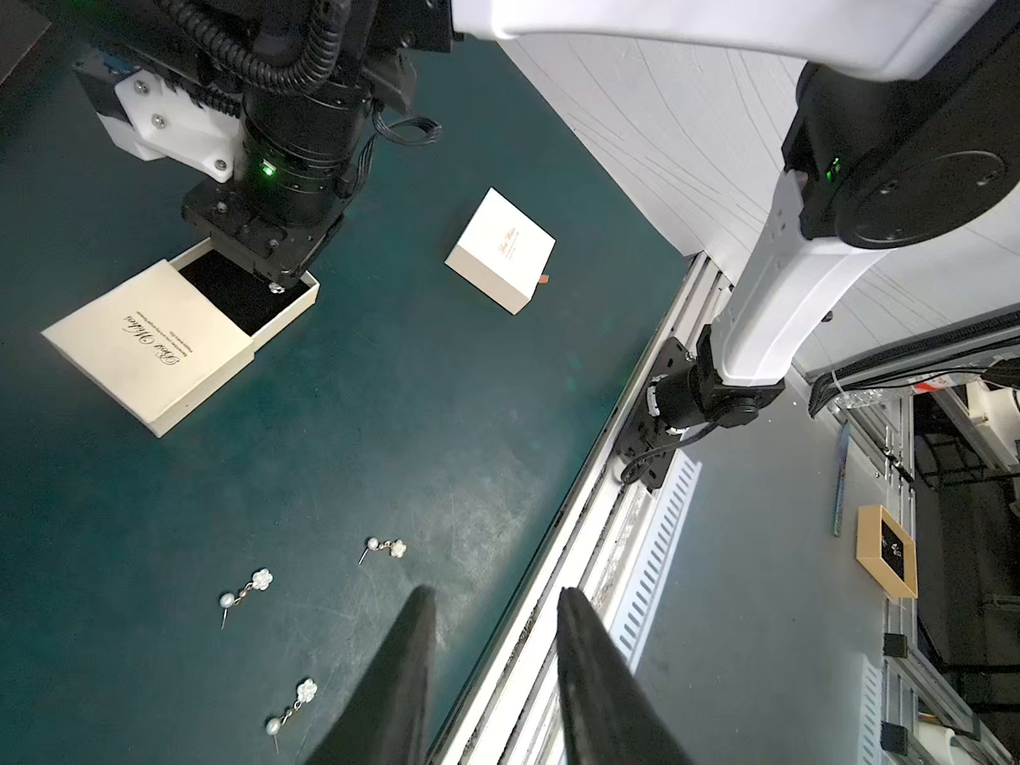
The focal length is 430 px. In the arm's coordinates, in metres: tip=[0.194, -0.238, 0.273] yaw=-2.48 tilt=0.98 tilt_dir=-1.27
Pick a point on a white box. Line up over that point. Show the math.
White box: at (499, 256)
Spot straight below the gripper: (329, 587)
Offset right in the image: about 0.115 m
Offset up in the image: about 0.282 m
Image right, in the arm's axes = (cos(yaw), sin(yaw)) = (cos(-2.48), sin(-2.48)) = (-0.789, -0.614)
Image up, in the arm's axes = (-sin(yaw), cos(yaw)) = (0.614, -0.789)
Move = offset right * image right + offset up * image up = 0.115 * (-0.789, -0.614) + 0.282 * (0.614, -0.789) = (0.082, -0.293) m
New position = tip + move = (0.194, -0.238) + (0.082, -0.293) = (0.276, -0.531) m
Length of the move = sqrt(0.082^2 + (-0.293)^2) = 0.304 m
Lined up already (within 0.02 m)? 0.304 >= 0.02, so no
